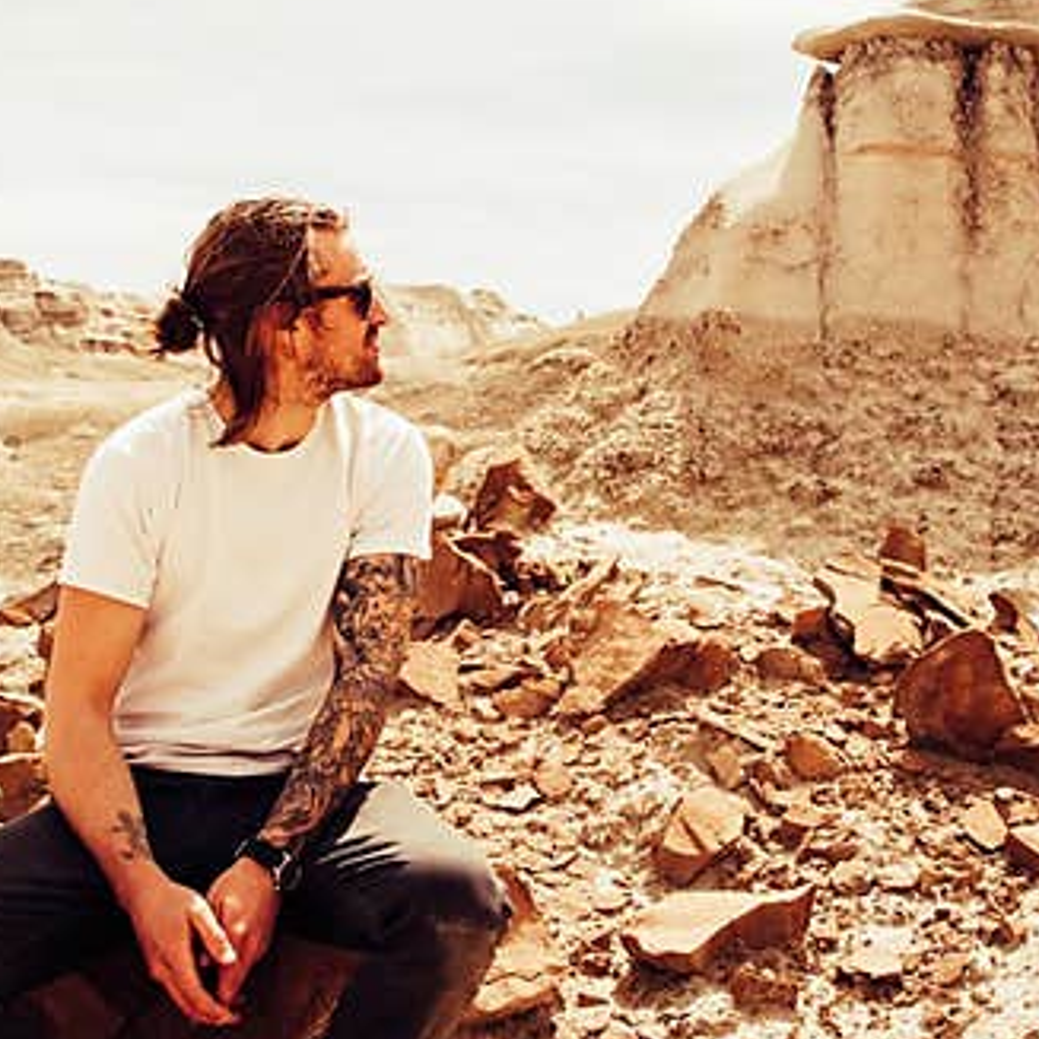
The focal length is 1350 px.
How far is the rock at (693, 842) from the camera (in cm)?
377.3
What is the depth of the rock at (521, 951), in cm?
323.3
